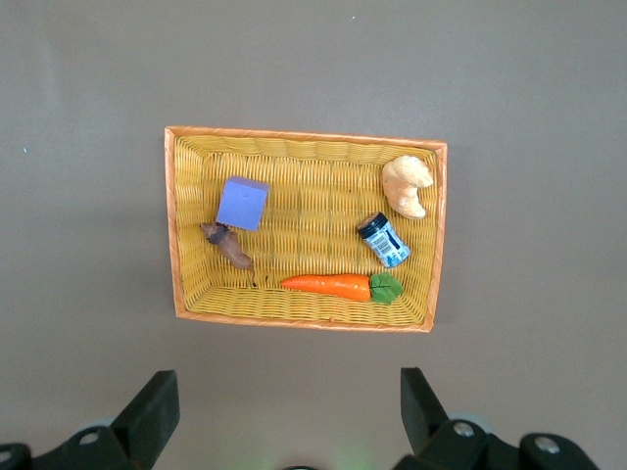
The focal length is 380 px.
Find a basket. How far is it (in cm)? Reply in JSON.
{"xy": [323, 176], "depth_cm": 58.6}
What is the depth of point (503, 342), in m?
0.634
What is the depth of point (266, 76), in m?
0.566
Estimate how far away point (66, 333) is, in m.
0.640
